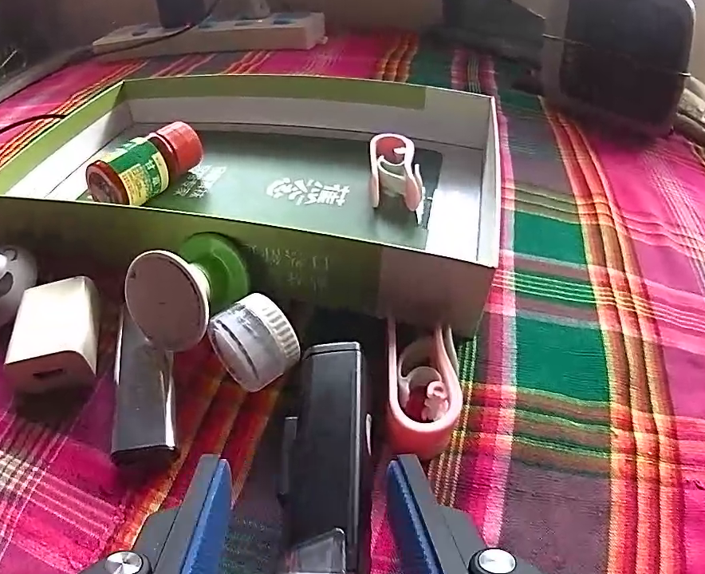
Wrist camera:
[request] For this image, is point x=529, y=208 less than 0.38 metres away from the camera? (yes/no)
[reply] Yes.
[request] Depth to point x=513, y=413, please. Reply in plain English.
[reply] By my estimate, point x=513, y=413 is 0.15 metres from the camera.
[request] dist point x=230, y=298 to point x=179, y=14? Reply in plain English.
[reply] A straight line from point x=230, y=298 to point x=179, y=14 would be 0.44 metres long.
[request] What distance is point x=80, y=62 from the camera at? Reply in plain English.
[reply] The estimated depth of point x=80, y=62 from the camera is 0.49 metres.
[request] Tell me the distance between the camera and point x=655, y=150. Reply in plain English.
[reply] Seen from the camera, point x=655, y=150 lies at a depth of 0.33 metres.
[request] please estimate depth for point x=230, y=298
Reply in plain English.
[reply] Point x=230, y=298 has a depth from the camera of 0.17 metres.
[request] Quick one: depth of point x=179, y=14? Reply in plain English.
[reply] Relative to the camera, point x=179, y=14 sits at a depth of 0.45 metres.
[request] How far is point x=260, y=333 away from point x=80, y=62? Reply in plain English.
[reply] As the crow flies, point x=260, y=333 to point x=80, y=62 is 0.54 metres.
